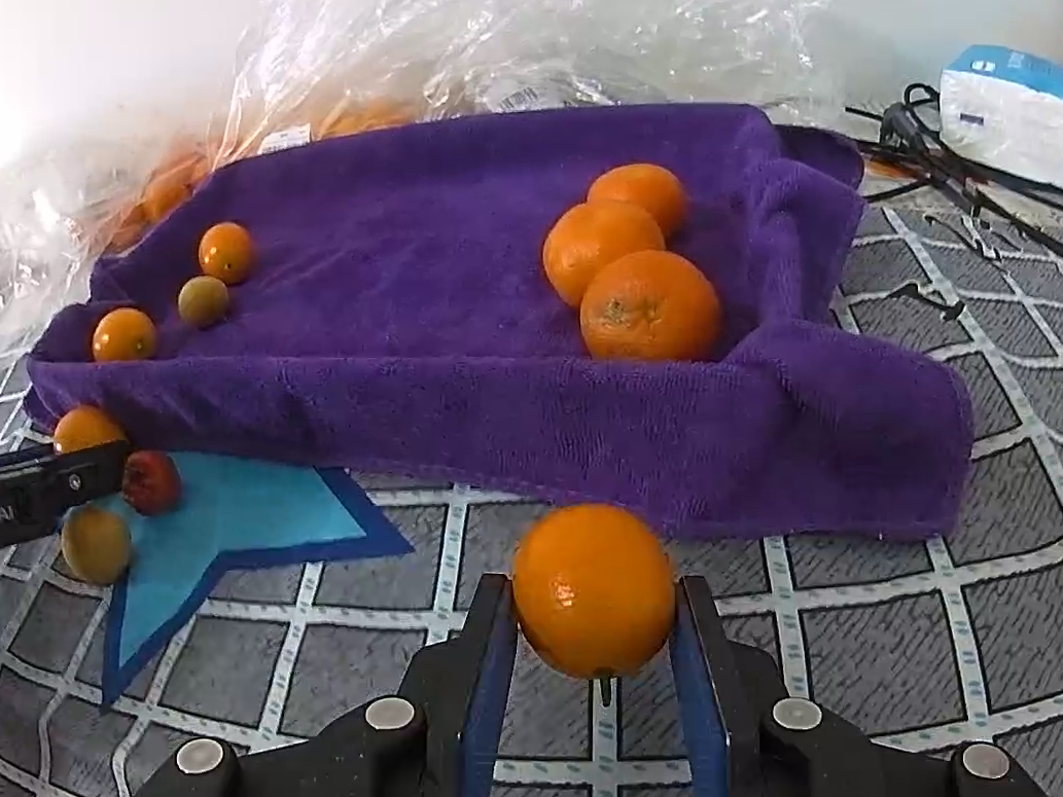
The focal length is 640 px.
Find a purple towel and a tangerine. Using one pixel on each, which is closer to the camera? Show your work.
Purple towel: at (425, 309), depth ≈ 23.9 cm
Tangerine: at (593, 591), depth ≈ 10.5 cm
Compare the depths: 10.5 < 23.9
Closer to the camera: tangerine
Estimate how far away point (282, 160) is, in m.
0.330
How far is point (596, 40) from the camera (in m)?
0.343
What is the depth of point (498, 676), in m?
0.093
